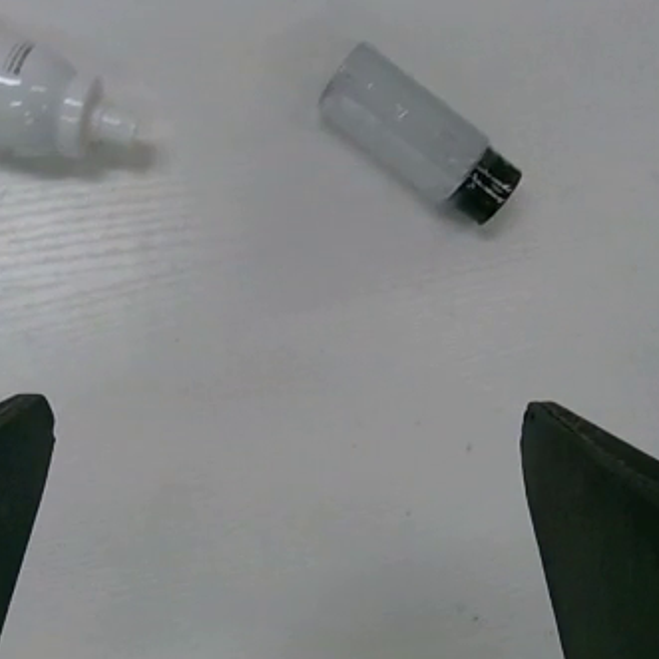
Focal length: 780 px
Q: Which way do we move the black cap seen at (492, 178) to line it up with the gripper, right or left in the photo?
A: left
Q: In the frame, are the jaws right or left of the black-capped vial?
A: left
